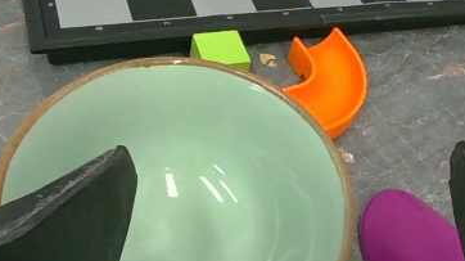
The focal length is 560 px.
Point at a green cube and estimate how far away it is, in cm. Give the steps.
Position in the image: (217, 46)
Edges: (192, 38), (247, 52)
Apparent size = √((247 − 192)² + (52 − 38)²) = 57 px
True size ≈ 3.0 cm
Distance = focal length × true size / apparent size = 560 × 3.0 / 57 = 29.5 cm
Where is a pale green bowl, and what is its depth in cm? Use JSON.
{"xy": [236, 252], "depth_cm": 20.0}
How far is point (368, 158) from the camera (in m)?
0.298
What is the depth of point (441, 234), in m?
0.254
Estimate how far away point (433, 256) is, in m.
0.243
